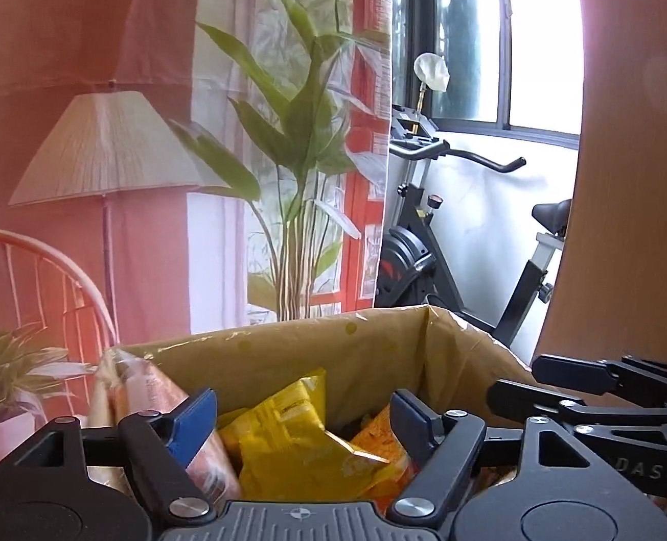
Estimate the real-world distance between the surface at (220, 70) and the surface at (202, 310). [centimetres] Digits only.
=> 32.7
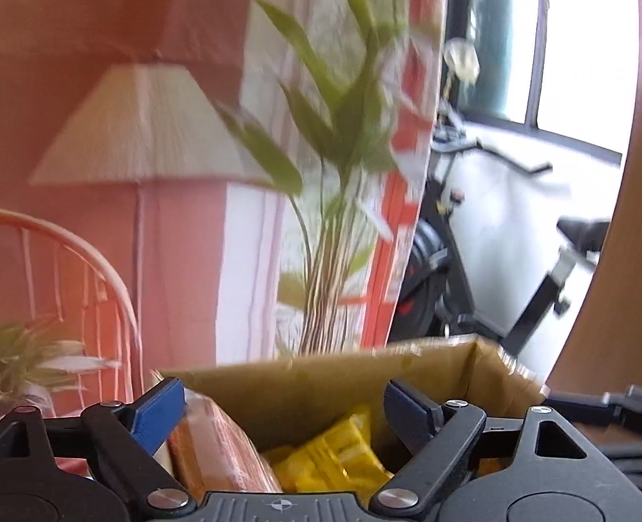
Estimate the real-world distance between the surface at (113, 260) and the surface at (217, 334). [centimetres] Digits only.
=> 18.5
